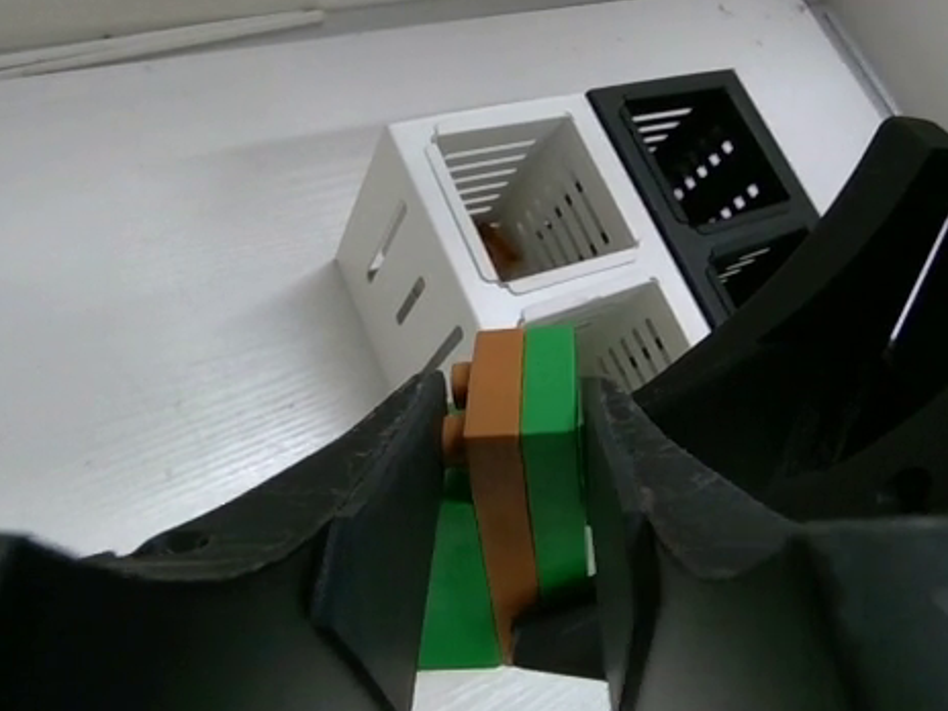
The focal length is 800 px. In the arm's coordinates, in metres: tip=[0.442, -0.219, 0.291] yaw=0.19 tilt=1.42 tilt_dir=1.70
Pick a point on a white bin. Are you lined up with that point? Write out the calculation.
White bin: pixel (528, 168)
Where the gripper would land if lowered vertically: (509, 390)
Gap right in the picture ≈ 0.075 m
Gap up in the picture ≈ 0.211 m
Picture right, in the arm's axes = (cos(yaw), sin(yaw)) = (cos(0.19), sin(0.19)) = (0.982, 0.189)
Picture up, in the arm's axes = (-sin(yaw), cos(yaw)) = (-0.189, 0.982)
Move = gap right * picture right + gap up * picture up = 0.075 * (0.982, 0.189) + 0.211 * (-0.189, 0.982) = (0.034, 0.221) m
New position = tip + move = (0.442, -0.219) + (0.034, 0.221) = (0.476, 0.002) m
Distance to move = sqrt(0.034^2 + 0.221^2) = 0.224 m
Lined up (within 0.02 m)? 0.224 >= 0.02, so no
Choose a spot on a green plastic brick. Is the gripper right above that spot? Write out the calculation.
Green plastic brick: pixel (550, 385)
Where the gripper would land if lowered vertically: (509, 390)
Gap right in the picture ≈ 0.003 m
Gap up in the picture ≈ -0.003 m
Picture right, in the arm's axes = (cos(yaw), sin(yaw)) = (cos(0.19), sin(0.19)) = (0.982, 0.189)
Picture up, in the arm's axes = (-sin(yaw), cos(yaw)) = (-0.189, 0.982)
Move = gap right * picture right + gap up * picture up = 0.003 * (0.982, 0.189) + (-0.003) * (-0.189, 0.982) = (0.004, -0.002) m
New position = tip + move = (0.442, -0.219) + (0.004, -0.002) = (0.446, -0.221) m
Distance to move = sqrt(0.004^2 + (-0.002)^2) = 0.004 m
Lined up (within 0.02 m)? 0.004 < 0.02, so yes
